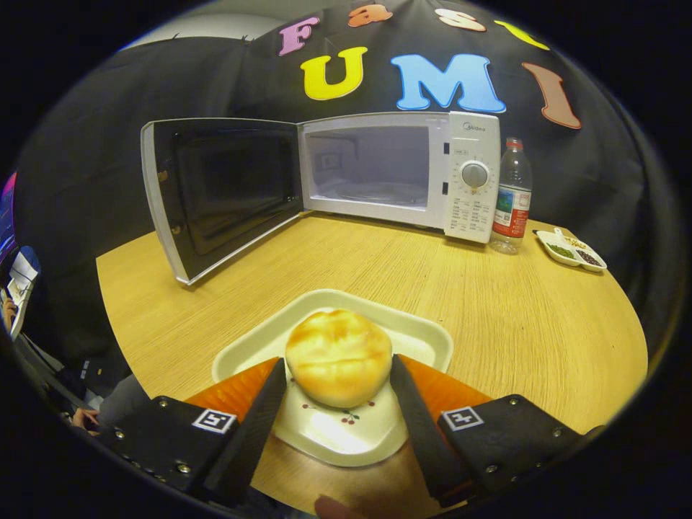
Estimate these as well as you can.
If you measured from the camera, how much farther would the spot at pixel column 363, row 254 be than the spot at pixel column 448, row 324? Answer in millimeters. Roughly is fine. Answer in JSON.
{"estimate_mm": 164}
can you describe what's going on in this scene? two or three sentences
a gripper with black and orange fingers is around a bread-like bun on a pale tray, on a light wooden table. behind it there's a white microwave with its door open, with a plastic bottle and a small divided dish off to the right. colourful letters are stuck on the dark cloth backdrop.
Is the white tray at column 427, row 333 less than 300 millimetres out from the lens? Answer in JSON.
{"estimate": true}
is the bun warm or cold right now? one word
unknown
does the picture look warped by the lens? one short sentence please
yes, it has a strong fisheye look with dark, rounded edges.
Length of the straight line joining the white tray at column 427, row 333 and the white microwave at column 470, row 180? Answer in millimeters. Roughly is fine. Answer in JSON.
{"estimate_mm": 261}
